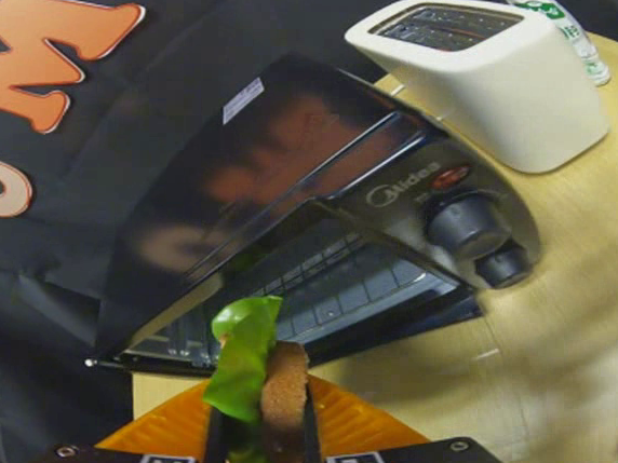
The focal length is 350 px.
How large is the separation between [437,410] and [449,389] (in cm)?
2.1

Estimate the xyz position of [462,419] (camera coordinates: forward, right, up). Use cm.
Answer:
(20.3, 11.7, -14.9)

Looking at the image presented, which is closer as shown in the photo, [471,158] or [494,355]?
[471,158]

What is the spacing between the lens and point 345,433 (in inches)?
3.56

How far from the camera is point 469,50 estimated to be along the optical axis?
0.164 m

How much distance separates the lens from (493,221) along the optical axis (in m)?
0.127

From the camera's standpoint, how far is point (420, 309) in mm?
252

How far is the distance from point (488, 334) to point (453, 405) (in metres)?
0.065

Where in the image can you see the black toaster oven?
(307, 191)

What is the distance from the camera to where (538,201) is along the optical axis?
241mm

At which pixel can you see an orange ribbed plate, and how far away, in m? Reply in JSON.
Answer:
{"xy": [350, 423], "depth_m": 0.097}

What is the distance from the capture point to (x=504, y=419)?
182 millimetres

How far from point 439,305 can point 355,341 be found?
84 mm

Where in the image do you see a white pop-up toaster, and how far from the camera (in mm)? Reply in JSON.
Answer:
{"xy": [491, 78], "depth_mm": 172}

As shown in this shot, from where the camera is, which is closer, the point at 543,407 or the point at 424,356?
the point at 543,407

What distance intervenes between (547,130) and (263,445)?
0.276 meters

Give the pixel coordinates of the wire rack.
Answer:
(339, 283)

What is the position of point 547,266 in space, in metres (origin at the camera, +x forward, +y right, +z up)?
(0.216, 0.176, -0.024)

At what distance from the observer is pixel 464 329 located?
0.243 meters

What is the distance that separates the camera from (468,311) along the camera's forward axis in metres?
0.227

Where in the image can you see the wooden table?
(599, 310)

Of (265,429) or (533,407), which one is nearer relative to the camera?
(265,429)
